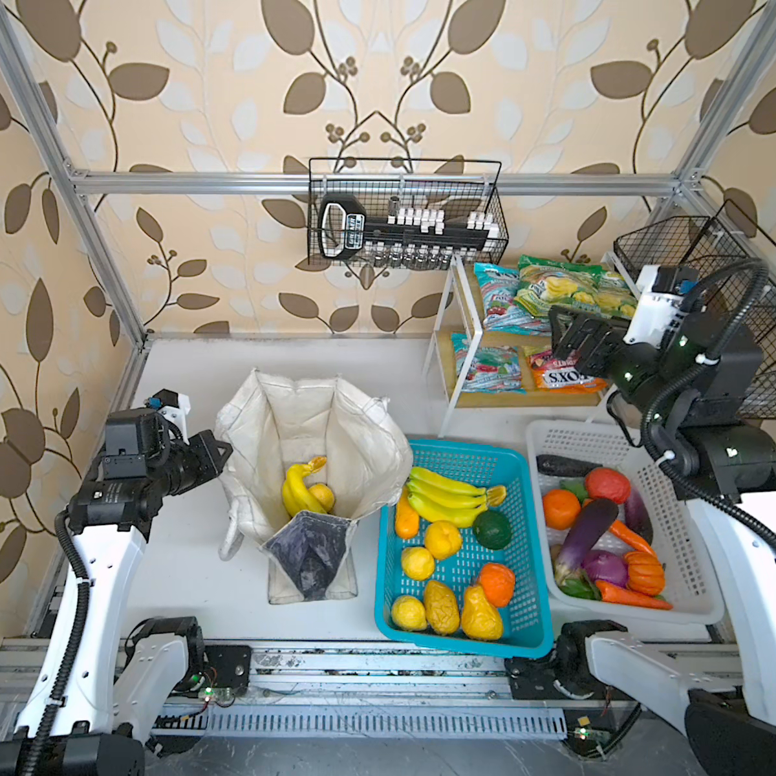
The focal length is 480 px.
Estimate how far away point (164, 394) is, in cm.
69.2
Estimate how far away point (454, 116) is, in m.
0.853
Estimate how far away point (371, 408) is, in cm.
78.2
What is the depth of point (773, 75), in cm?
76.2
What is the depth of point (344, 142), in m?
0.890
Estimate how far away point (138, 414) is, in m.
0.577
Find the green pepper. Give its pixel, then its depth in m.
(581, 586), 0.777 m
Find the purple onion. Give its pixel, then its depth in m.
(636, 514), 0.891 m
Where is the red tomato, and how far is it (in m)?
(603, 483), 0.896 m
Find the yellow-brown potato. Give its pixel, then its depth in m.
(441, 603), 0.780 m
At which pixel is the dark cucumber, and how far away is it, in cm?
(562, 467), 94.2 cm
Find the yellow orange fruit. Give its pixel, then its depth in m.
(443, 538), 0.841 m
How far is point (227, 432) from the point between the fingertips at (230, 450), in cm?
3.0
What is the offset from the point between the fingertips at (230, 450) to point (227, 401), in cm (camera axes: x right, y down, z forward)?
-0.4, -7.9, 0.0
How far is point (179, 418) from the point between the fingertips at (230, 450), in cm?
11.0
